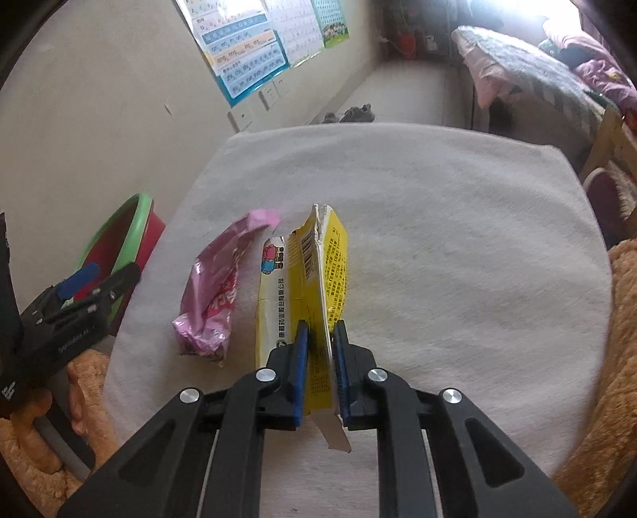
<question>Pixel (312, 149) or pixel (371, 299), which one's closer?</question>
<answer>Pixel (371, 299)</answer>
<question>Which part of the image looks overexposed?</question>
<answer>The top right corner</answer>
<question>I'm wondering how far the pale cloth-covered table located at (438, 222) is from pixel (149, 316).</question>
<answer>30.1 centimetres</answer>
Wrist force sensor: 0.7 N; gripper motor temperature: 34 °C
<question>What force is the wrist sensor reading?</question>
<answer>The wrist force sensor reads 0.7 N.</answer>
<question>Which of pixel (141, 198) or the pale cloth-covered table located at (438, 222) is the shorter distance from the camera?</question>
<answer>The pale cloth-covered table located at (438, 222)</answer>
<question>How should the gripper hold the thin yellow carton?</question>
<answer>Gently, so it isn't crushed</answer>
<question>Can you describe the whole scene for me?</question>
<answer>A black gripper is at a yellow and white carton on a pale cloth-covered surface, with a crumpled pink wrapper beside it. A second gripper and a person's hand are at the left, near a red and green bin. Calendar sheets hang on the wall, and a bed with bedding is in the background.</answer>
